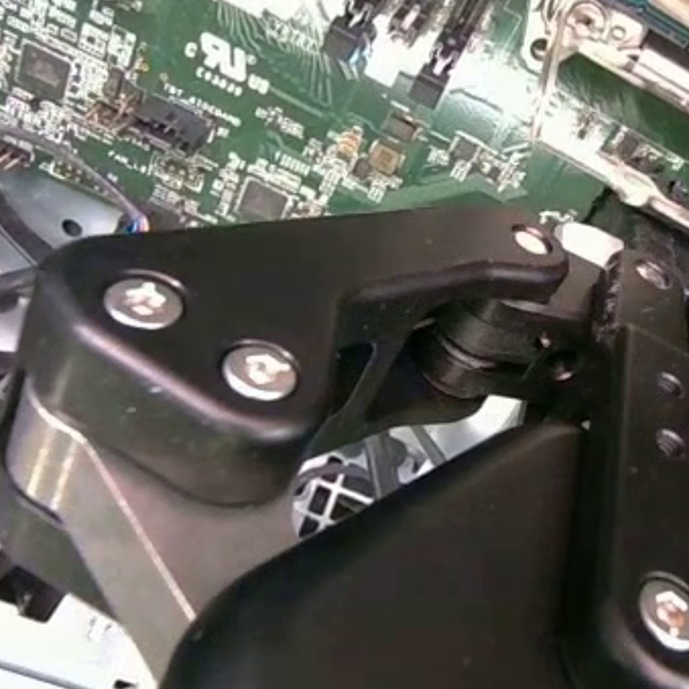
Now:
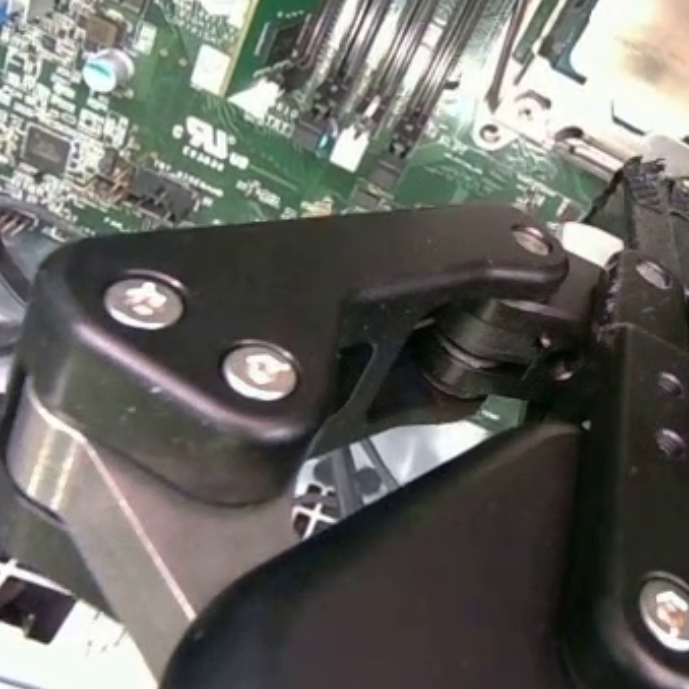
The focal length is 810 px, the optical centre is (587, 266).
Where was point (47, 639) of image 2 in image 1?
[44, 616]
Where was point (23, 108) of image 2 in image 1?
[17, 23]
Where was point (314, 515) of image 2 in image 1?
[335, 488]
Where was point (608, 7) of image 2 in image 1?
out of view
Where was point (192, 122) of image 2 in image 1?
[206, 39]
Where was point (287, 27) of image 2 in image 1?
out of view
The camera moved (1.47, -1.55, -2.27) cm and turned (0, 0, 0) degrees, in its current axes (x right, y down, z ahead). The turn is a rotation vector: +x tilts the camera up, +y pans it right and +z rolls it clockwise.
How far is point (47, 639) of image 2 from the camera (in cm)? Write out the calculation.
In image 1: (44, 616)
Lens distortion: too large to triangulate
Estimated depth: about 21.3 cm
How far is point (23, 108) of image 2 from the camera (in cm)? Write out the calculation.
In image 1: (17, 23)
Lens distortion: too large to triangulate
Estimated depth: about 21.0 cm
